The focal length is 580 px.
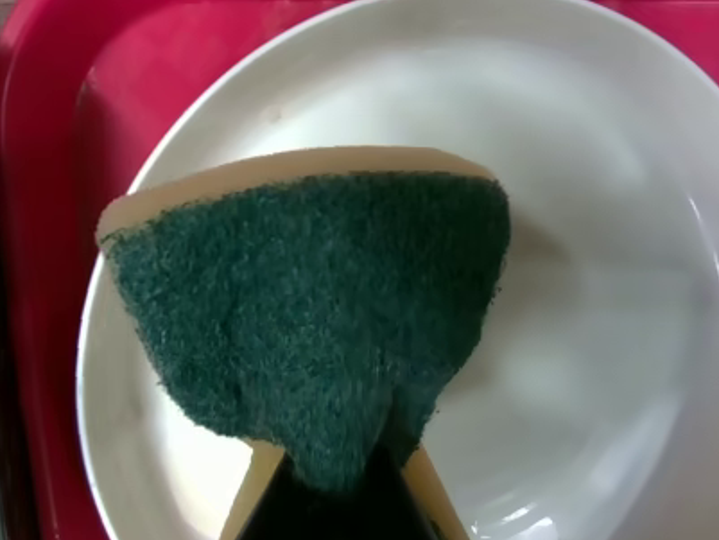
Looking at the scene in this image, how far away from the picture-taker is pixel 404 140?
149 millimetres

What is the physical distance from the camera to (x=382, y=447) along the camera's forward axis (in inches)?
3.24

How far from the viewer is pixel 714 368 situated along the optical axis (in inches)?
6.88

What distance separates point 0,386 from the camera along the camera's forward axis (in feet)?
0.393

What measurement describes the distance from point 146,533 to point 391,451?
0.097 metres

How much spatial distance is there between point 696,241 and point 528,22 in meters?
0.081

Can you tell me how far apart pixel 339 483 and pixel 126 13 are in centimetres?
11.6

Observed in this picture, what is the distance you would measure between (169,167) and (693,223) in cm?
14.0

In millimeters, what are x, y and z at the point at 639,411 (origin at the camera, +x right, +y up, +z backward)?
(84, -43, -177)

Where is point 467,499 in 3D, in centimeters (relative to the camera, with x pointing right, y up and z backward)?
(3.1, -6.7, -17.0)

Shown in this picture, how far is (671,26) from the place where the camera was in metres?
0.163

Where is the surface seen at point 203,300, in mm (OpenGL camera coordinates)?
(-20, -4, -72)

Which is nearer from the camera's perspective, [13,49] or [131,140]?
[13,49]

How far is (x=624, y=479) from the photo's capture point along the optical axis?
0.589ft

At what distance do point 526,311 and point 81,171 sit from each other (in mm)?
122

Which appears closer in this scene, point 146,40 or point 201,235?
point 201,235

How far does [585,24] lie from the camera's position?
0.131 meters

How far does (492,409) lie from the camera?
0.168 metres

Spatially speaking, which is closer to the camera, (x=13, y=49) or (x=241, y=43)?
(x=13, y=49)

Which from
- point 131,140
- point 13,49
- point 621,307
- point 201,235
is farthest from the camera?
point 621,307

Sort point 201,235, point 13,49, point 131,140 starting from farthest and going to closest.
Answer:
point 131,140, point 13,49, point 201,235

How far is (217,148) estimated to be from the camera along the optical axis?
140mm

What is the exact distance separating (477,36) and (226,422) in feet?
0.355
